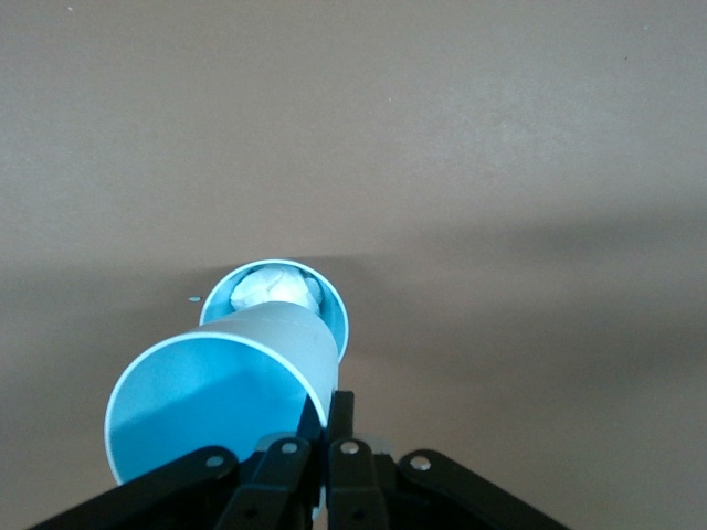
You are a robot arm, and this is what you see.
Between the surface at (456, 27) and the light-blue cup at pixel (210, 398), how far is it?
27.6 centimeters
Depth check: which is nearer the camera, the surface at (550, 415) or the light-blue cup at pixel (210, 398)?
The light-blue cup at pixel (210, 398)
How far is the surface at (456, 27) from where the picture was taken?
28.8 centimeters
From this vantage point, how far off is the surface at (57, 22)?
25.8 centimeters
